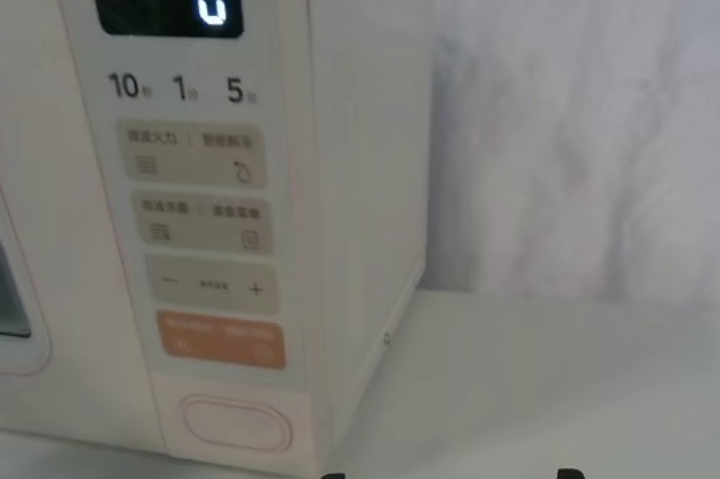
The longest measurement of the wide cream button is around 2 in.
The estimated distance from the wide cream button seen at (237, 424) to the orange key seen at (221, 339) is 2 in.
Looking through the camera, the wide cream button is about 10 in away.
